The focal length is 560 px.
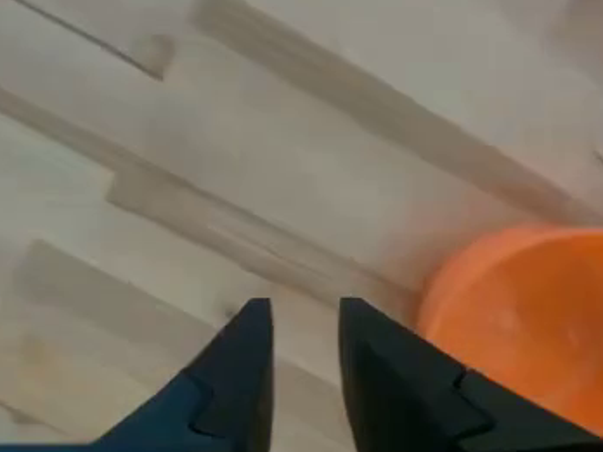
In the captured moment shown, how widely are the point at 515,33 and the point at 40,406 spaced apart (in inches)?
10.57

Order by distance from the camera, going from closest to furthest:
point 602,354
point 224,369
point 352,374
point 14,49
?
1. point 224,369
2. point 352,374
3. point 14,49
4. point 602,354

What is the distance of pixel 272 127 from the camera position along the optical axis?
0.763ft

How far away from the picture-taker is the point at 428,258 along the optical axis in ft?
0.828

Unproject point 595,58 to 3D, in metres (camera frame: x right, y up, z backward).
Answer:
(0.117, 0.067, -0.233)

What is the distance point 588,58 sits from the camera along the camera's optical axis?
0.233 meters

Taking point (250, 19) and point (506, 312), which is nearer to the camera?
point (250, 19)

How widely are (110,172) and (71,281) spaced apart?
0.176ft

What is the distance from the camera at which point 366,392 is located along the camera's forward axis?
0.090 meters

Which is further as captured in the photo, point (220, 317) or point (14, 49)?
point (220, 317)

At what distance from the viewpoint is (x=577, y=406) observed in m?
0.272

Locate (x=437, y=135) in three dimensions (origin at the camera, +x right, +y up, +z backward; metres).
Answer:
(0.056, 0.037, -0.238)

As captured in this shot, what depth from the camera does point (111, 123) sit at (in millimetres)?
228

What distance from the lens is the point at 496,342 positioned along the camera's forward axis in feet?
0.864

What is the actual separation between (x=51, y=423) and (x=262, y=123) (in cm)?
17.7

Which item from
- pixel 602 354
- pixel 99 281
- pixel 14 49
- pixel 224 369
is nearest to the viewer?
pixel 224 369

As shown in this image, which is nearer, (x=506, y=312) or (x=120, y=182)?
(x=120, y=182)

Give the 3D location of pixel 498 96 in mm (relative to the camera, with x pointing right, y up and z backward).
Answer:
(79, 53, -235)

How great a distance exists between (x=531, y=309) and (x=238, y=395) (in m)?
0.223

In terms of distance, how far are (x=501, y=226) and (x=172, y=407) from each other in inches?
8.38

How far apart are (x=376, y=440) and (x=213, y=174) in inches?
6.61

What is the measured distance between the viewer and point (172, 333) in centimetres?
25.6

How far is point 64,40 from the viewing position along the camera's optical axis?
219 millimetres
